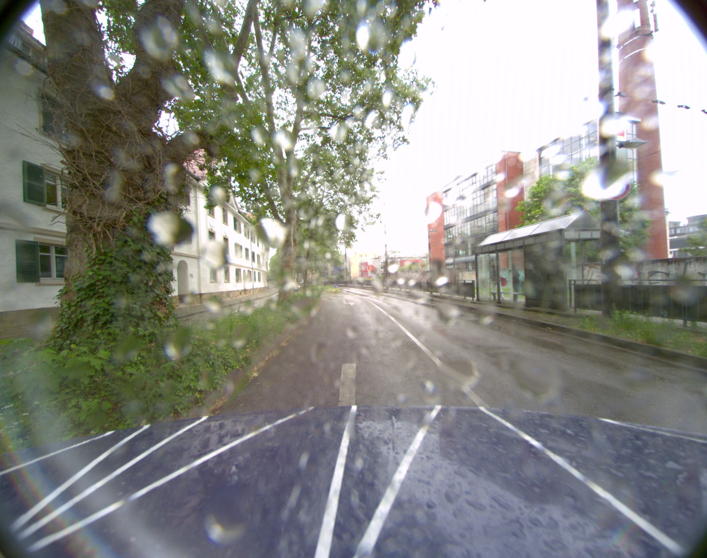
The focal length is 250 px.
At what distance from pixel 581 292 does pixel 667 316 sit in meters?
1.80

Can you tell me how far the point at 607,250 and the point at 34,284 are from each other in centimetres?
3717

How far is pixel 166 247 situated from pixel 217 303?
19.5m

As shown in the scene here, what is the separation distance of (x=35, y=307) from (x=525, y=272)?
59.6 feet

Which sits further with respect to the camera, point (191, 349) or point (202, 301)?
point (202, 301)

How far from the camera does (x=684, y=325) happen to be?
521 cm

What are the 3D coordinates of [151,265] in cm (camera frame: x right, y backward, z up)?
(-269, -328, 22)

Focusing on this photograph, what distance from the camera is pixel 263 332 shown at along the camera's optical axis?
5.65 metres

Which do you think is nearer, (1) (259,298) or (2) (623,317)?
(2) (623,317)

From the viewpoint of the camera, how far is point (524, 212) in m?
33.5

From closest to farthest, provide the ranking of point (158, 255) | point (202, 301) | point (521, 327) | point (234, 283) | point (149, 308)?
point (149, 308) < point (158, 255) < point (521, 327) < point (202, 301) < point (234, 283)

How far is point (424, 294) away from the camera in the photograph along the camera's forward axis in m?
18.0

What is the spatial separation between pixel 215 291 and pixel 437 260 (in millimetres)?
39269

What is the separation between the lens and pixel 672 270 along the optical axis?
11705mm

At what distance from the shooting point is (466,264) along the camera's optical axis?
4397 cm

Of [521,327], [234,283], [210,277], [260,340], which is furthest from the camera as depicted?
[234,283]

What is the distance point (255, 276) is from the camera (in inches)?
1463

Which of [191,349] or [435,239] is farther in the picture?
[435,239]

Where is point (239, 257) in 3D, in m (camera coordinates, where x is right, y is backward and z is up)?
(-13.73, -29.56, 2.93)

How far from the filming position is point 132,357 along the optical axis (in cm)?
291

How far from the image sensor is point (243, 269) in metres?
31.1

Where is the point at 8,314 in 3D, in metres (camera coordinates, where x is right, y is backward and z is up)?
(-11.94, -8.56, -1.11)

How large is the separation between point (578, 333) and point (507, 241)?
5056mm
